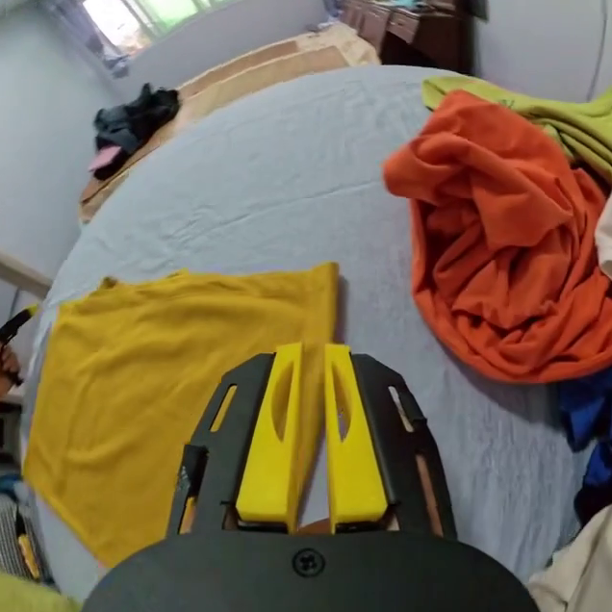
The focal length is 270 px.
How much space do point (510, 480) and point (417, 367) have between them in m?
0.157

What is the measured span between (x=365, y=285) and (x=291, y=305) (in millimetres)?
92

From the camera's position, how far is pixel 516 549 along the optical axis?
139mm

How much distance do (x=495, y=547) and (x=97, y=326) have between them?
714mm

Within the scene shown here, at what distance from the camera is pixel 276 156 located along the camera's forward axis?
488mm

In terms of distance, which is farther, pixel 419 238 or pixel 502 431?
pixel 419 238

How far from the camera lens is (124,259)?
1.710ft

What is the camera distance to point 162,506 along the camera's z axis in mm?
266

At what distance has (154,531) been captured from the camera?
0.828 feet

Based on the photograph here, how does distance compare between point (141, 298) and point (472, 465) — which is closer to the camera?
point (472, 465)

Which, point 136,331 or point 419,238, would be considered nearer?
point 419,238

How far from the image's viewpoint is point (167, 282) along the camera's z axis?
41.3cm

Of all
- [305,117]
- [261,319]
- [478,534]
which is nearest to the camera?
[478,534]

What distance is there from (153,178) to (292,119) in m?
0.401

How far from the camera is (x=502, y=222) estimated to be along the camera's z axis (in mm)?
183

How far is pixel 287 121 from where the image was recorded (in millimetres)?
546

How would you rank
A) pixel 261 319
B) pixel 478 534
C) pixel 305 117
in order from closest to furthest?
1. pixel 478 534
2. pixel 261 319
3. pixel 305 117

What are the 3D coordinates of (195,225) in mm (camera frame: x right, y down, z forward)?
(-201, -153, 471)

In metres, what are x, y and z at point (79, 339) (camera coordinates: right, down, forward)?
(-0.495, 0.046, 0.466)

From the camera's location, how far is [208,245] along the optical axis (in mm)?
434

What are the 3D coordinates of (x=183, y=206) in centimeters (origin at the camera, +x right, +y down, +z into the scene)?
(-25.1, -21.3, 51.8)

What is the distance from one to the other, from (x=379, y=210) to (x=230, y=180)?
1.006ft

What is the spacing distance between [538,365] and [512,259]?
0.322ft
